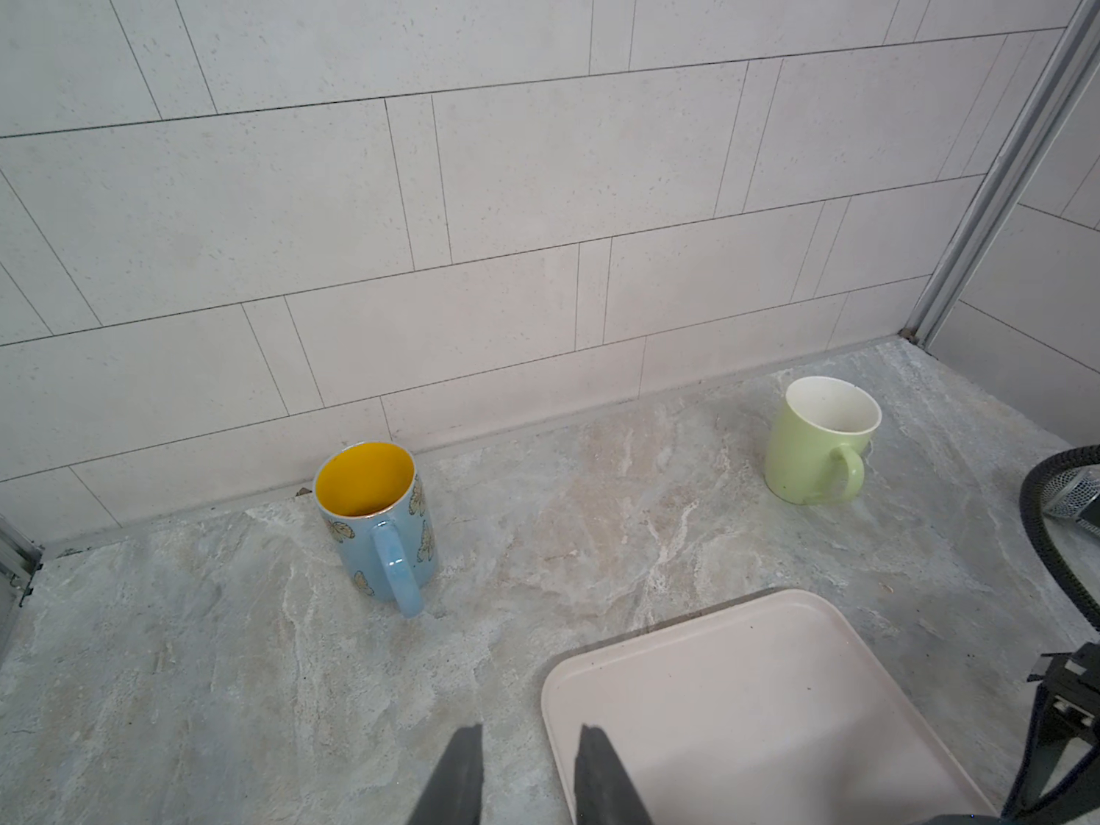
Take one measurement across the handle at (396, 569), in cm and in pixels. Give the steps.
True span ≈ 7.6 cm
Endpoints: (380, 522), (413, 616)
Apparent span = √((413 − 380)² + (616 − 522)²) = 100 px
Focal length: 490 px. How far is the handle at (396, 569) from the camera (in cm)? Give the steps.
Distance from the camera = focal length × true span ÷ apparent span = 490 × 7.6 ÷ 100 = 37.2 cm
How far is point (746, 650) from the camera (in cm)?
41.3
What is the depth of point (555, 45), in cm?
40.1
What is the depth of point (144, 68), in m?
0.336
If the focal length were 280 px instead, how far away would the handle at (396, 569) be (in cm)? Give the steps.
Distance from the camera = focal length × true span ÷ apparent span = 280 × 7.6 ÷ 100 = 21.3 cm
